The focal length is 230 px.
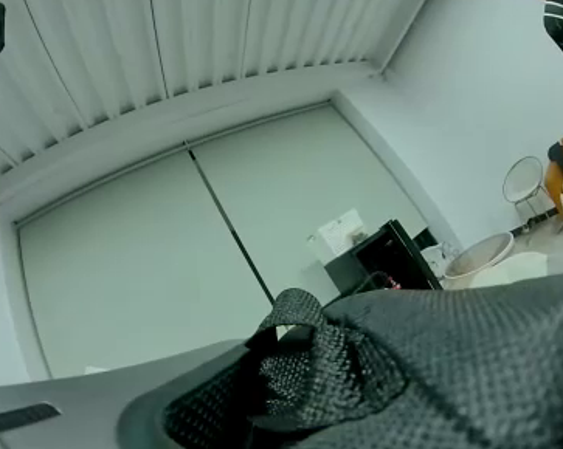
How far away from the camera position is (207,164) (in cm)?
196.3

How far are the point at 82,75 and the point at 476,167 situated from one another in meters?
3.973

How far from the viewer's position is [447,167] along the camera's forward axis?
7.660 ft

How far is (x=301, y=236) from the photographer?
6.158 feet

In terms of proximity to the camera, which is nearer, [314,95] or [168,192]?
[168,192]

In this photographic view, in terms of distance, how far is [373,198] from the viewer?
217.6 cm

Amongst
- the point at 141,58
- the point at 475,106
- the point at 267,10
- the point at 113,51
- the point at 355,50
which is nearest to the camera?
the point at 113,51

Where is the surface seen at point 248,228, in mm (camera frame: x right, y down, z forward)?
(-255, 30, 1817)

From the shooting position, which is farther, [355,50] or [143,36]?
[355,50]

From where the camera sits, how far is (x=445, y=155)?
2.423 metres

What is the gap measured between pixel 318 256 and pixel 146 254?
1249 millimetres

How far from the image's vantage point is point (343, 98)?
2.456m

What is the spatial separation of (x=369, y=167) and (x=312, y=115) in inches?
34.13

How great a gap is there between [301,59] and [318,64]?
30.0 cm

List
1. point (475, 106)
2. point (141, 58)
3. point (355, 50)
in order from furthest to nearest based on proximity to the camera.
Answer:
point (355, 50) > point (475, 106) > point (141, 58)

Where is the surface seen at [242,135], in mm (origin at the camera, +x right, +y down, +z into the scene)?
(-373, -864, 2162)

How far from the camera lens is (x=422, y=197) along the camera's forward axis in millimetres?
2156

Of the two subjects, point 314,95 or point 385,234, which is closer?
point 385,234

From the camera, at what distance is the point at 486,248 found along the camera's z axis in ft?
5.323

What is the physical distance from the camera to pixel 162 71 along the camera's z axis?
1539 millimetres

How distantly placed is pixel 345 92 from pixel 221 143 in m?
1.566

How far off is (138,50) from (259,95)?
1114 mm

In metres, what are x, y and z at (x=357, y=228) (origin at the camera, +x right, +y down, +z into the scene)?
(0.487, 0.025, 1.464)
